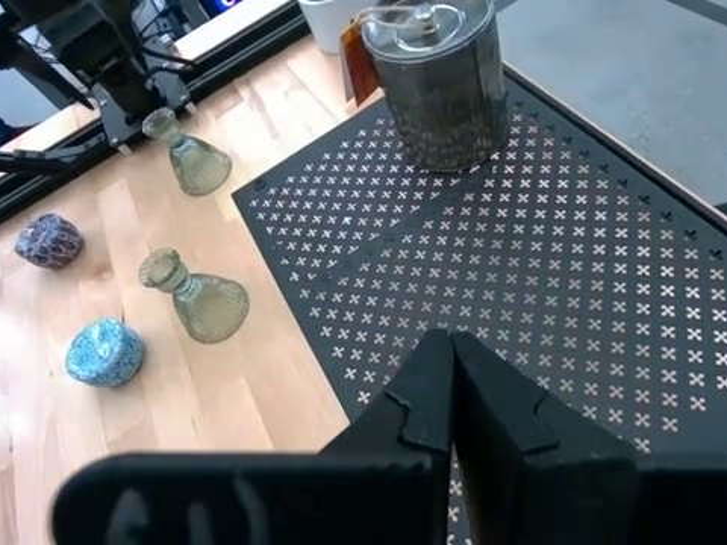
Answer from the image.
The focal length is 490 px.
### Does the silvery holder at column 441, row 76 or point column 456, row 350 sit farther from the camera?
The silvery holder at column 441, row 76.

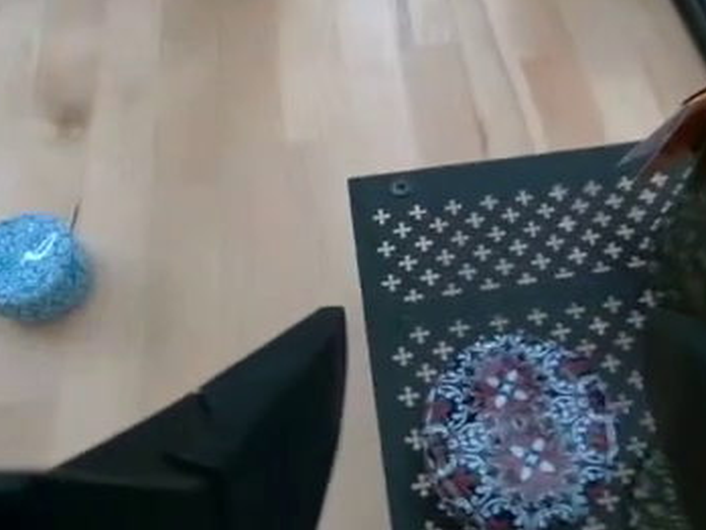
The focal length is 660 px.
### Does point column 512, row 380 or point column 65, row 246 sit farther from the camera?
Point column 65, row 246.

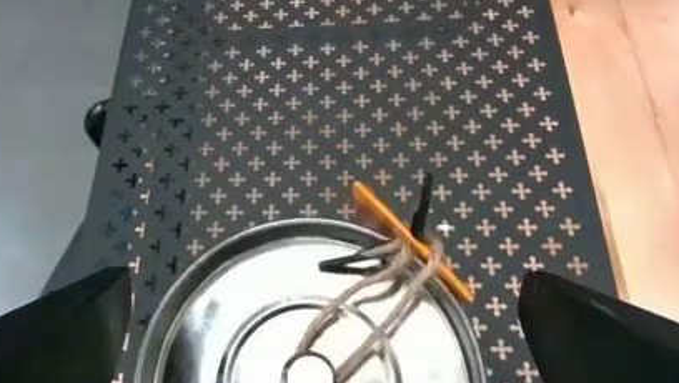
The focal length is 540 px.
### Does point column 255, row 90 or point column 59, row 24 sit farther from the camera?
Point column 59, row 24.

